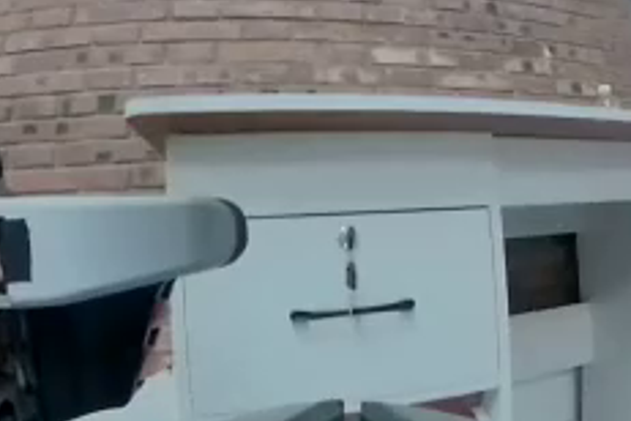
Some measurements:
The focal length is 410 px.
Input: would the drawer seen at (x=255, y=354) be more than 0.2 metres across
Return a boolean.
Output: false
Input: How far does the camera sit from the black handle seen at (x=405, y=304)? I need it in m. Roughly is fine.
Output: about 0.37 metres
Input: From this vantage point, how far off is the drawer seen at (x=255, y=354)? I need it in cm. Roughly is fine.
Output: about 35 centimetres
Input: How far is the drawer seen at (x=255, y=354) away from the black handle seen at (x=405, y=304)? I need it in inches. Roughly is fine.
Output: about 6 inches
